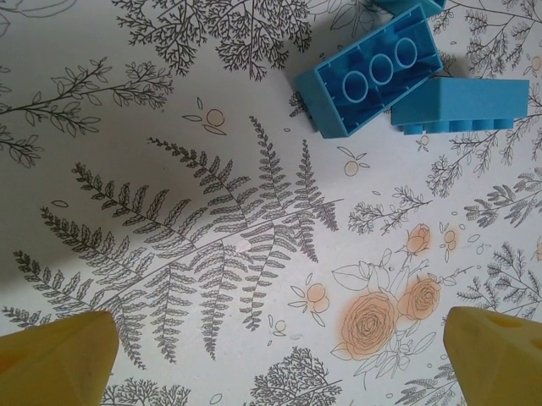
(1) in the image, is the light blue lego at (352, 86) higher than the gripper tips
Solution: yes
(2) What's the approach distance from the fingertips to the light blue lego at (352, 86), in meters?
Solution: 0.082
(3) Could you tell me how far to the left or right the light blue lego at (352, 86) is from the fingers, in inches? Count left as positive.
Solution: -1.3
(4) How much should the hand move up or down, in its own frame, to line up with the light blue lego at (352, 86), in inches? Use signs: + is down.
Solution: -2.2
